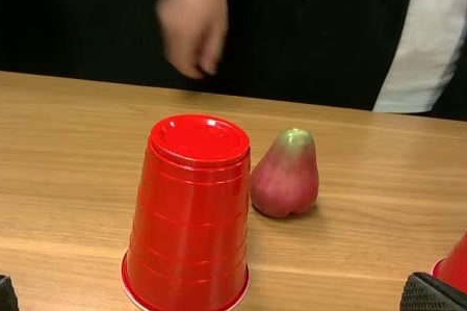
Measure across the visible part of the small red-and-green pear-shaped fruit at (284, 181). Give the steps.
Real size ≈ 7.6 cm
Opposite edges: (284, 130), (284, 216)
Size in pixels = 216 - 130 = 86 px
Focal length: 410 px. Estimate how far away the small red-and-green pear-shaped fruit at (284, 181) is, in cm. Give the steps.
Depth = focal length × real size / size in pixels = 410 × 7.6 / 86 = 36.2 cm
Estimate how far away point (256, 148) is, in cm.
47.9
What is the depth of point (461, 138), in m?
0.564
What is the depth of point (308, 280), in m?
0.307
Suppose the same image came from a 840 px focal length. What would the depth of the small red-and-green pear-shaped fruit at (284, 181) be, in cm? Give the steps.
Depth = focal length × real size / size in pixels = 840 × 7.6 / 86 = 74.2 cm
